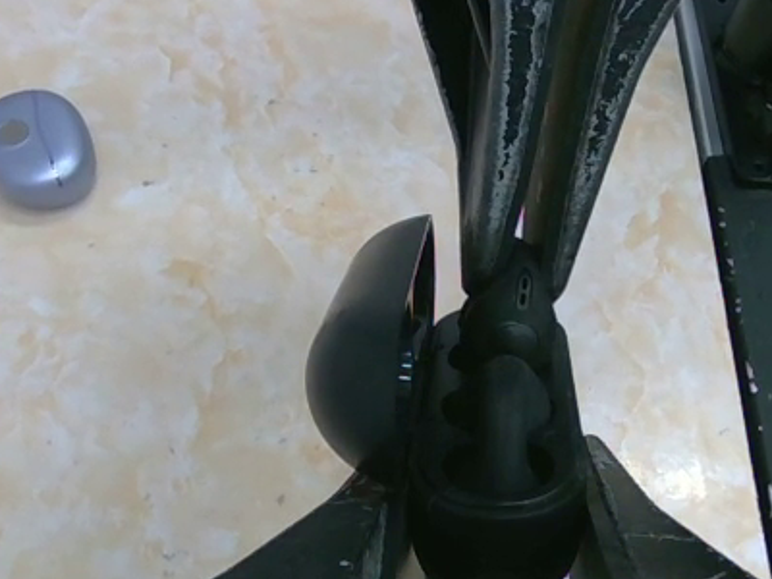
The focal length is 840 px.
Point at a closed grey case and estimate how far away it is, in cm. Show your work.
Pixel: (37, 147)
Edge pixels: (23, 90), (53, 210)
Size in pixels = sqrt((53 - 23)^2 + (210 - 90)^2) = 124 px
Real size ≈ 6.2 cm
Distance = focal length * real size / size in pixels = 840 * 6.2 / 124 = 42.0 cm
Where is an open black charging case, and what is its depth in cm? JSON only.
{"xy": [493, 545], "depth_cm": 10.3}
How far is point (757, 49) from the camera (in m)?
0.494
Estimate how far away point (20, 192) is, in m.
0.391
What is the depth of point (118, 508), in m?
0.348
